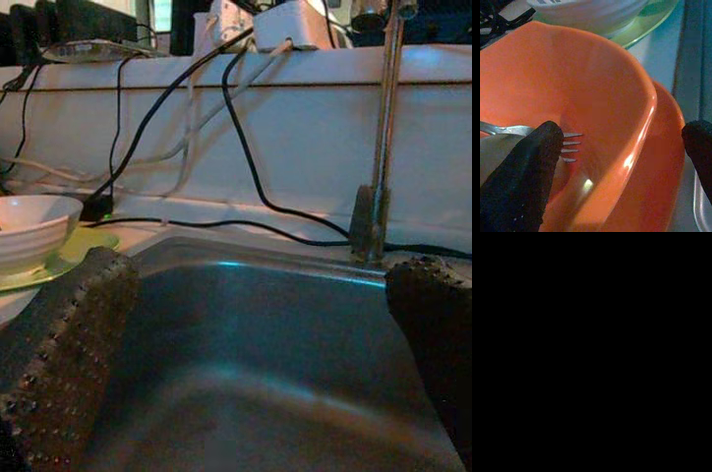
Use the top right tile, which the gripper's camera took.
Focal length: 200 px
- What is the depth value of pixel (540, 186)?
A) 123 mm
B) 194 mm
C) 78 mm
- C)
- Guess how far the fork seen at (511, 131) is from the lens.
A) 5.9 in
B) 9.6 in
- A)
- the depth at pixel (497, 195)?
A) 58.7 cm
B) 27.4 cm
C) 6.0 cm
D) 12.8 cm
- C)
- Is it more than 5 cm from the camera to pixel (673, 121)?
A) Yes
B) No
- A)
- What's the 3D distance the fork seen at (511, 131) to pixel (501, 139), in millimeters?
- 19 mm
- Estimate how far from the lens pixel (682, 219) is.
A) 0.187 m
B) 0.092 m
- B)
